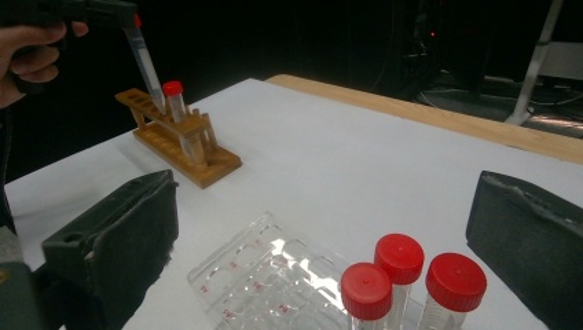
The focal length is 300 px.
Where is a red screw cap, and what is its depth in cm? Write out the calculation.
Location: (455, 277)
Edges: (444, 305), (467, 258)
Size in pixels = √((467 − 444)² + (305 − 258)²) = 52 px
Actual size ≈ 2.2 cm
Depth = focal length × actual size ÷ size in pixels = 300 × 2.2 ÷ 52 = 12.7 cm
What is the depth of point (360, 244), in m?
0.291
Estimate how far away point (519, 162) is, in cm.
35.4
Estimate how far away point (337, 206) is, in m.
0.336
